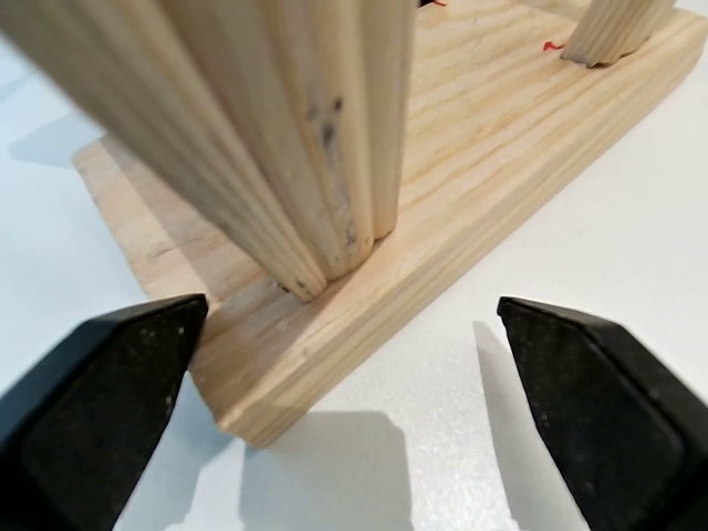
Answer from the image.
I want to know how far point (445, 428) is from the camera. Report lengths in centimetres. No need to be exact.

11

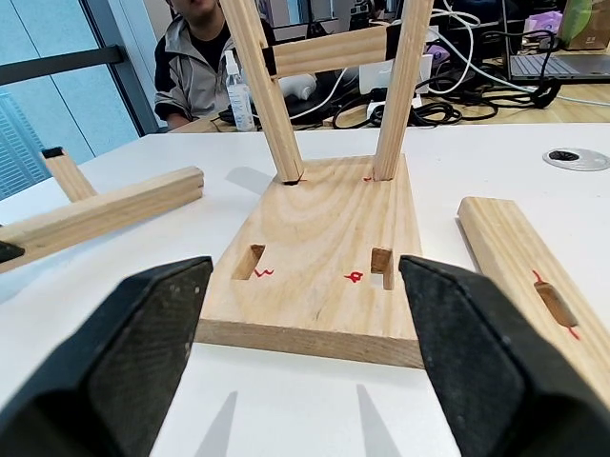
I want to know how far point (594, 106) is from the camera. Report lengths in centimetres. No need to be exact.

43

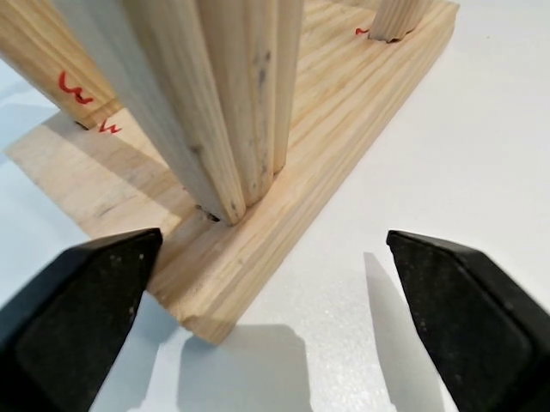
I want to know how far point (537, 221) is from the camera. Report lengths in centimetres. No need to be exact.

12

